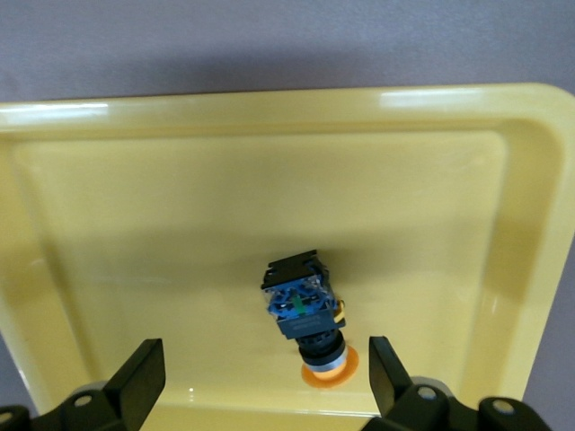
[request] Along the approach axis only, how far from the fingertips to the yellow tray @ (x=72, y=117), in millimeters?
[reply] About 16 mm.
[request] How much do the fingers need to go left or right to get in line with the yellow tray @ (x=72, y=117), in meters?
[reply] Just about 0.094 m to the left.
